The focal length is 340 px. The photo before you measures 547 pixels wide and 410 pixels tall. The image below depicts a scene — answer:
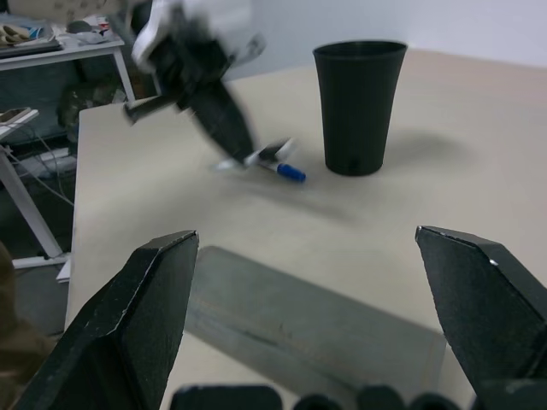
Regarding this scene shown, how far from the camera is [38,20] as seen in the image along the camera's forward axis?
0.239 m

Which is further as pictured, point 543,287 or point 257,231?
point 257,231

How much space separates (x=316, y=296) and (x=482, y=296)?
5.58 inches

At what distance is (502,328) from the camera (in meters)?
0.066

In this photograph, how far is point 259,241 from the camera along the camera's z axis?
259 mm

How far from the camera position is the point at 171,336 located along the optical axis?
81 mm

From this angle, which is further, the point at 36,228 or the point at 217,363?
the point at 36,228

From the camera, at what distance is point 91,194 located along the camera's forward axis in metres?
0.348

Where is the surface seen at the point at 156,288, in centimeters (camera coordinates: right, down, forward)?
(-2.4, 1.8, 7.1)

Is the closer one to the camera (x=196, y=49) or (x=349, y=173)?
(x=196, y=49)

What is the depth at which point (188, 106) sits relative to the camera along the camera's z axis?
0.272 metres

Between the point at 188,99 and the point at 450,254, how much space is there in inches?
9.10

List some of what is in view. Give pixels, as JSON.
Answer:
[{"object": "small side table", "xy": [61, 54]}]

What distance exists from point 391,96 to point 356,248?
0.139 metres

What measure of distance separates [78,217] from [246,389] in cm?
31.6

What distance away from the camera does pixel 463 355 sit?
79 mm

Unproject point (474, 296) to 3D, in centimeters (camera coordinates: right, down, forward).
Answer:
(4.6, 2.0, 7.5)

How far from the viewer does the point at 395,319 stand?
188 millimetres
